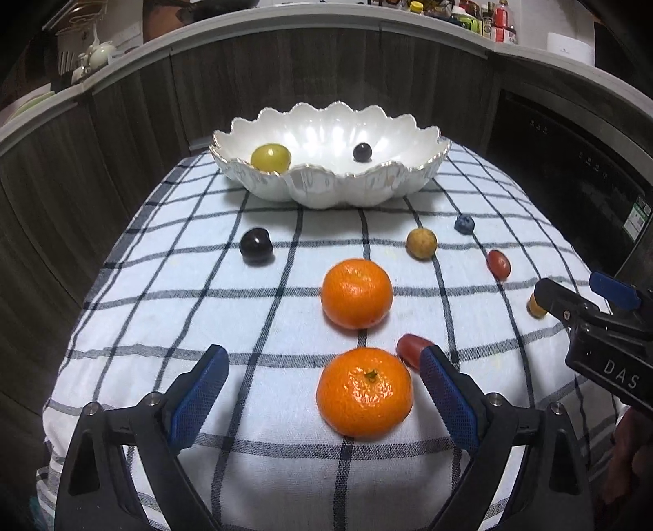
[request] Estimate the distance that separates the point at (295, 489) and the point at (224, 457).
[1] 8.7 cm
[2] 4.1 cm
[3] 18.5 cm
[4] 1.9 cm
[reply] [2] 4.1 cm
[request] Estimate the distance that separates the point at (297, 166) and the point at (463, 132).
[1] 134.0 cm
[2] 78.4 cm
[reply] [2] 78.4 cm
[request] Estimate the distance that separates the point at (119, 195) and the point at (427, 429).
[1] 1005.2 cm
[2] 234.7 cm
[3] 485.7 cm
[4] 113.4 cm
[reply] [4] 113.4 cm
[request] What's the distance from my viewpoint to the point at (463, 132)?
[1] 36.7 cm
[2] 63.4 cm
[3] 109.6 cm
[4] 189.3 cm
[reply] [2] 63.4 cm
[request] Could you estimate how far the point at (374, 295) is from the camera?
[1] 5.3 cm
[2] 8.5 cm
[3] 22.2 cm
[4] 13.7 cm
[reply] [4] 13.7 cm
